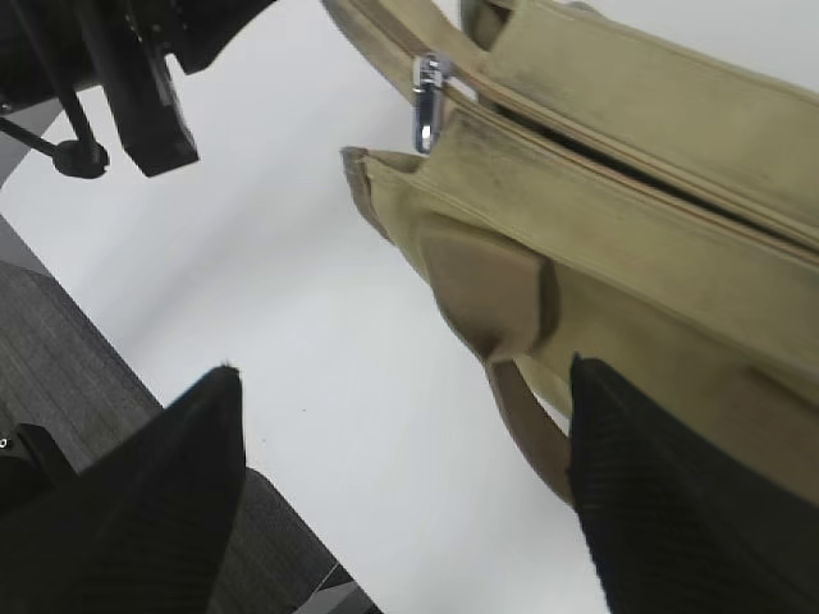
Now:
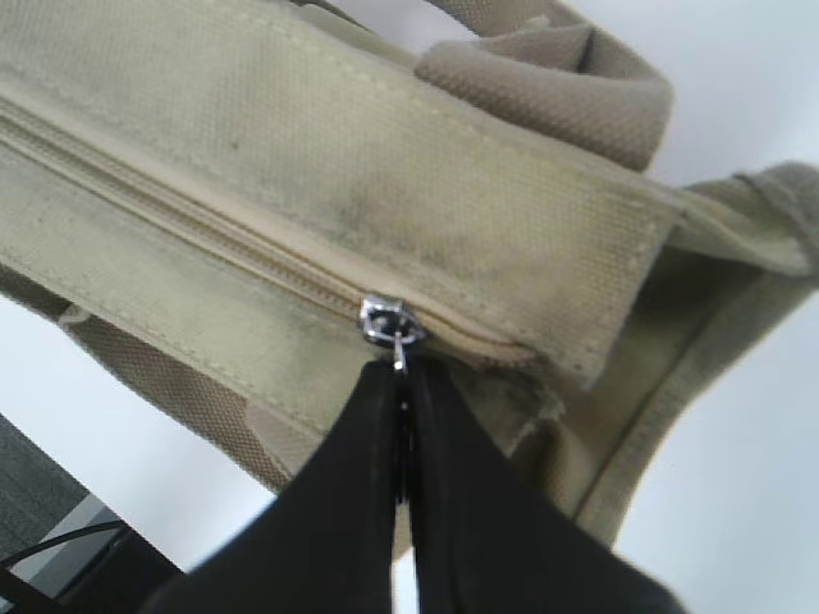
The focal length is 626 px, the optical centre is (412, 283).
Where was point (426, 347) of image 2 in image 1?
out of view
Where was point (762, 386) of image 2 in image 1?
out of view
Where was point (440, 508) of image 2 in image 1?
on the gripper
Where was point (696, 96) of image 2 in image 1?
out of view
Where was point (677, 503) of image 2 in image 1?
out of view
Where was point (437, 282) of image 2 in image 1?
out of view
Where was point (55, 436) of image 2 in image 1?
[337, 506]
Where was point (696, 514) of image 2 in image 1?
out of view
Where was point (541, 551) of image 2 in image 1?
on the gripper
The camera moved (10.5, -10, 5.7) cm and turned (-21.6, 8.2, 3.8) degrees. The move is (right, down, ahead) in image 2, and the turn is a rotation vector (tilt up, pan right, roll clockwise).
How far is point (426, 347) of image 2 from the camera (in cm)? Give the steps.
Match in image 1: out of view, so can't triangulate
Estimated depth ≈ 11.5 cm
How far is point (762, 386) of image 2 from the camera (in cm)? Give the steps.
Match in image 1: out of view, so can't triangulate
Estimated depth ≈ 28.6 cm
